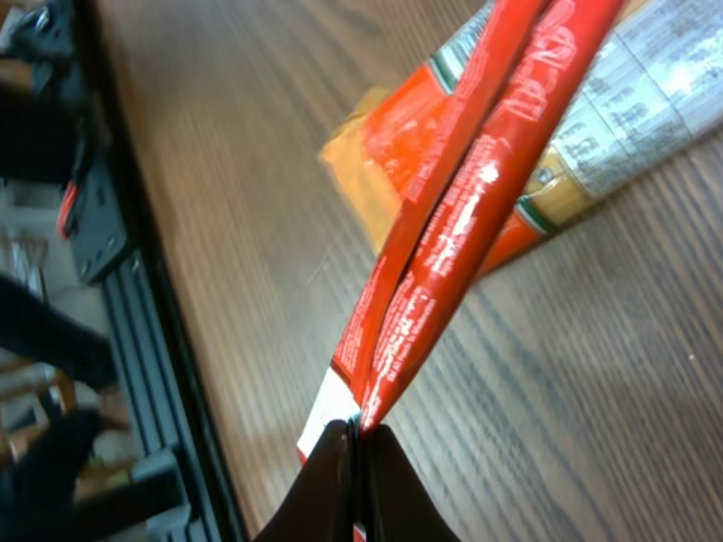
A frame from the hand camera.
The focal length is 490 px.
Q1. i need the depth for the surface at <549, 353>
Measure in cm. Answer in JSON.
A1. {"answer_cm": 18.5}

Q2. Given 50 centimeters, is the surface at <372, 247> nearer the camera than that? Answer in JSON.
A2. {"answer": true}

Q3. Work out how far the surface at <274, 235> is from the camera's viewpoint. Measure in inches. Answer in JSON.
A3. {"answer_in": 10.8}

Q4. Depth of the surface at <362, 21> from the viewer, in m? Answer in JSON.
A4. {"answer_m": 0.240}

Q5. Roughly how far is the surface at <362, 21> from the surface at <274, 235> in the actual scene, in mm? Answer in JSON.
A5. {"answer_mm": 120}

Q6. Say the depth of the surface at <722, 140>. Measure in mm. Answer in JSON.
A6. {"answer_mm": 154}

